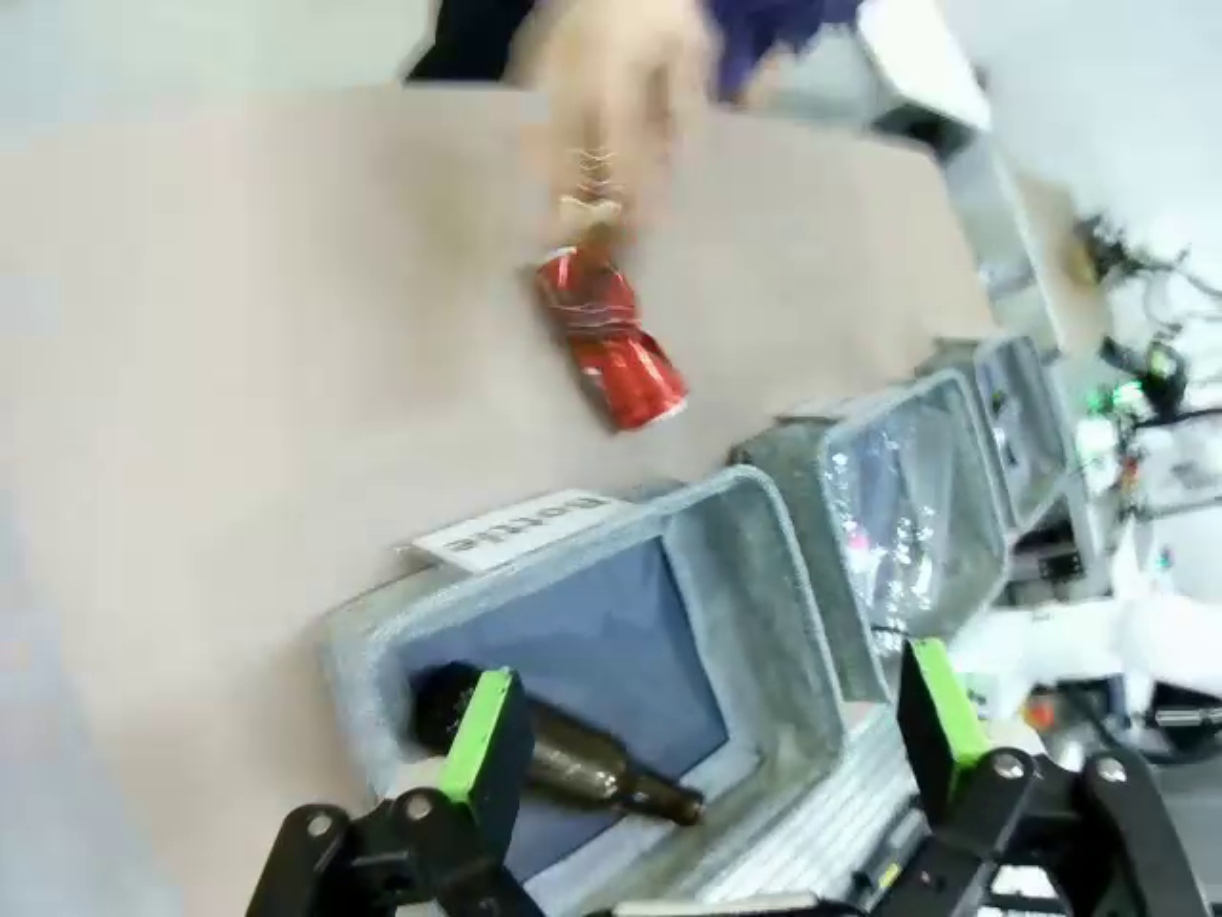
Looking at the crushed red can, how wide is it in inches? About 2.0 inches.
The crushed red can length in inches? About 5.0 inches.
